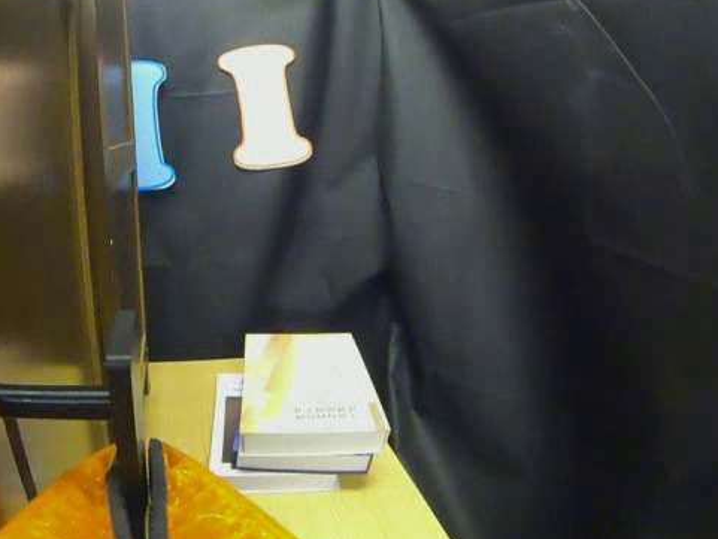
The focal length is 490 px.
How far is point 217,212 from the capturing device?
100.2 cm

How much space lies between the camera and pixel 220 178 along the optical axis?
987mm

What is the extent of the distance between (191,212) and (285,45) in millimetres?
497

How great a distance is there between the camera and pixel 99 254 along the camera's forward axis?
281 mm

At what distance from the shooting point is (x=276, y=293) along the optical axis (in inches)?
43.41

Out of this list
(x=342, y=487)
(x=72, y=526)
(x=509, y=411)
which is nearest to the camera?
(x=72, y=526)

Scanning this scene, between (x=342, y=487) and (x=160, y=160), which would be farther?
(x=160, y=160)

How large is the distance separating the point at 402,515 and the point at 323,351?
0.998ft

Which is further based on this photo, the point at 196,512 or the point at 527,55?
the point at 527,55

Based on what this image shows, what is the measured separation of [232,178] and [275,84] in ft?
0.869

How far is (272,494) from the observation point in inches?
20.60

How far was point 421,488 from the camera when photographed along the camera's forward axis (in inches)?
37.94

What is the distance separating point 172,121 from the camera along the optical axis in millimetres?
922

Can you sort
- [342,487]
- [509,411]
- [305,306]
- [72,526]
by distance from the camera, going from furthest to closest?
[305,306] → [509,411] → [342,487] → [72,526]

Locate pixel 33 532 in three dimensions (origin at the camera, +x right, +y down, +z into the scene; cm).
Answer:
(-6.2, 6.9, 7.2)

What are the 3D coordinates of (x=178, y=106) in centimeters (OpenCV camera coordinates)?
(-36.6, -40.2, 92.2)

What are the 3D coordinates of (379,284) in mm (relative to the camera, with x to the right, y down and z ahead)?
(52, 40, 1161)

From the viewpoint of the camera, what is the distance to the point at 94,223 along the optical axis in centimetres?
27.2

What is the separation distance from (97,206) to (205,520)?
249 millimetres

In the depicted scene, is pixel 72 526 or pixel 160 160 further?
pixel 160 160

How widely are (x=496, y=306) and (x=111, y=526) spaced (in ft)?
2.754

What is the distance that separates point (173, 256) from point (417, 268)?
530 mm

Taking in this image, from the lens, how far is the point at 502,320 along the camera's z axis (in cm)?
85.3
